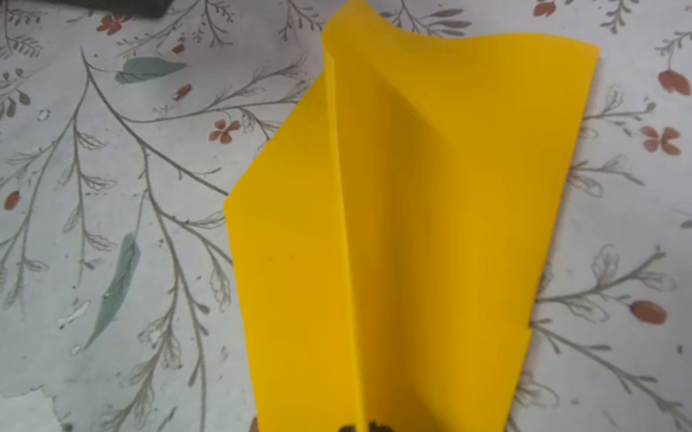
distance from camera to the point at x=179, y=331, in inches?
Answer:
5.0 inches
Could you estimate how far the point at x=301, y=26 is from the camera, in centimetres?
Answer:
19.7 centimetres
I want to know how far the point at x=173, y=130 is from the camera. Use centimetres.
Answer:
17.4 centimetres
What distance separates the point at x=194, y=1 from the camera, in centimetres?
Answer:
22.4 centimetres
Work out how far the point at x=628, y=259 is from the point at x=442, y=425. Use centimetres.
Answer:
6.4 centimetres
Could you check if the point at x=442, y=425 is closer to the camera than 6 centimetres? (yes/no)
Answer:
No
